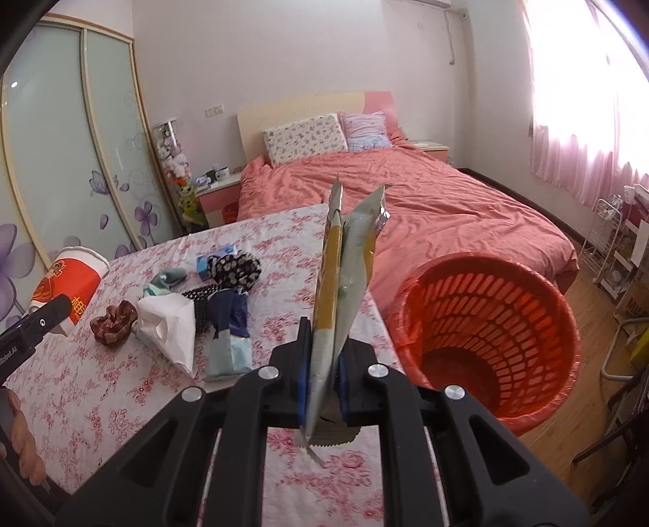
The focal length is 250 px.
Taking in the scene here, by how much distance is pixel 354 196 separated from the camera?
1247 millimetres

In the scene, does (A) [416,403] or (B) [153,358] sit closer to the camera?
(A) [416,403]

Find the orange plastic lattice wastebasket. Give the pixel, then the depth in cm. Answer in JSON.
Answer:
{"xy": [487, 324], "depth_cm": 38.3}

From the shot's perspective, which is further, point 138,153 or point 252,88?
point 252,88

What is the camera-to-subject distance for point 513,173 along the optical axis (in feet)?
6.474

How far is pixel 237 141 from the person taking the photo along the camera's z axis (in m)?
2.025

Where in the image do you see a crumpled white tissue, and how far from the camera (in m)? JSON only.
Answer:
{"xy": [170, 328], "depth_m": 0.237}

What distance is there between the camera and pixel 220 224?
2045mm

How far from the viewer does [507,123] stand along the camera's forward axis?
69.84 inches

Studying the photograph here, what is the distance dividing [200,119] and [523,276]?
8.146ft

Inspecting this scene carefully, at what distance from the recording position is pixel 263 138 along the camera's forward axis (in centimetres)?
196.5

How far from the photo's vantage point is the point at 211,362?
0.775ft

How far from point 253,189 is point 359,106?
1.363m

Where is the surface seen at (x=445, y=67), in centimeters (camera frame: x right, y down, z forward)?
(139.7, -224.1, 190.2)

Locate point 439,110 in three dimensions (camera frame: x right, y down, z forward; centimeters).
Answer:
(132.7, -176.2, 221.6)

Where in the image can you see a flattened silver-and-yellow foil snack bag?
[345, 268]

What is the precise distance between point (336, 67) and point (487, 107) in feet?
5.736

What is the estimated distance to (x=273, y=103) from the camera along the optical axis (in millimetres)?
1852

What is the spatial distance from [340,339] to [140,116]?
2.616 metres

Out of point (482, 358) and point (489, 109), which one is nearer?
point (482, 358)
